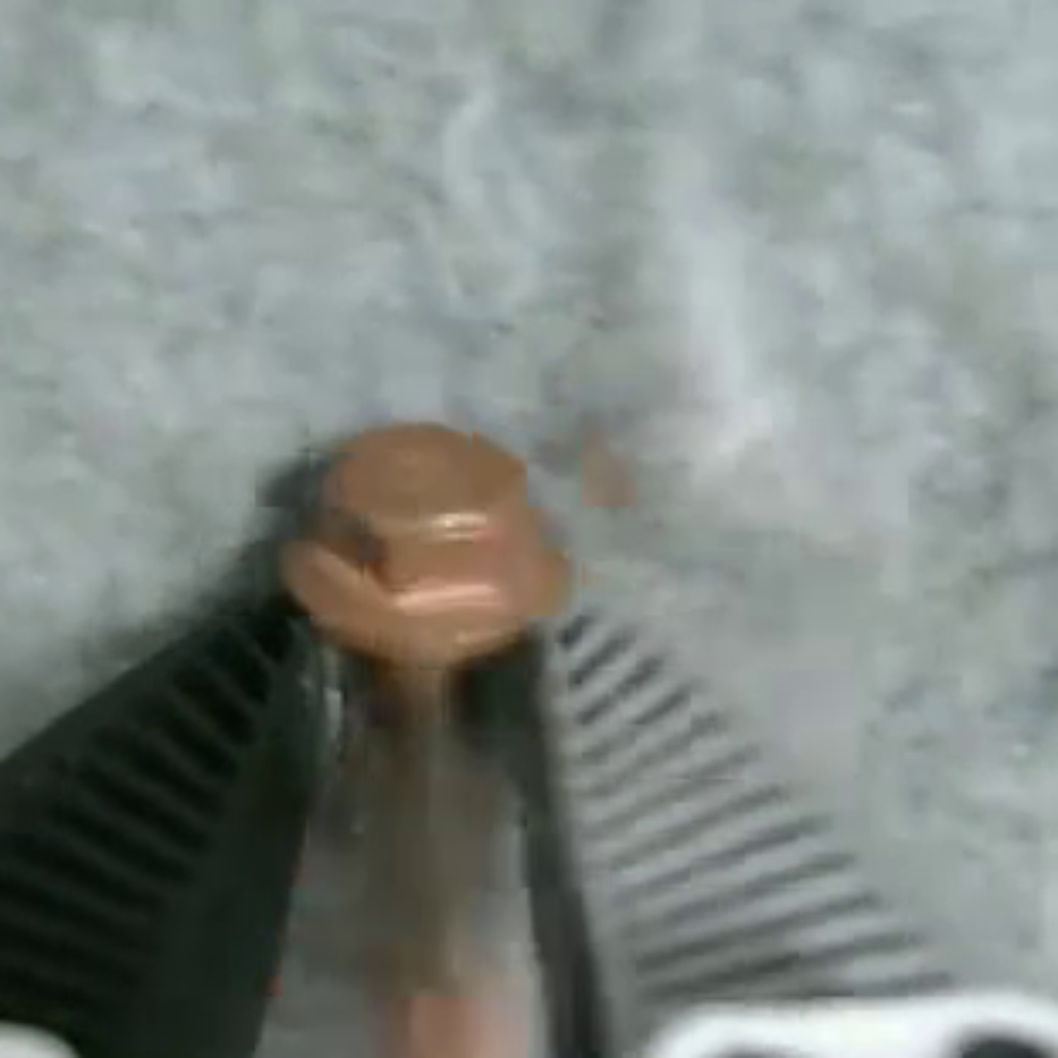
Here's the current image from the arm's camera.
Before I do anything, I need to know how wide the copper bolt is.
Just about 1.9 cm.

